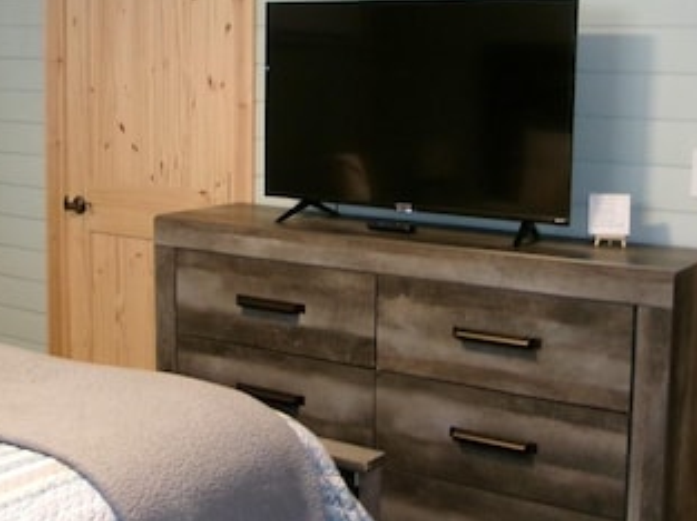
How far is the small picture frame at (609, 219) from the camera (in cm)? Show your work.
Opposite edges: (609, 193), (609, 244)
Actual size: about 13.7 cm
Apparent size = 244 - 193 = 51 px
Focal length: about 1090 px
Distance from the camera = focal length * actual size / apparent size = 1090 * 13.7 / 51 = 292.8 cm
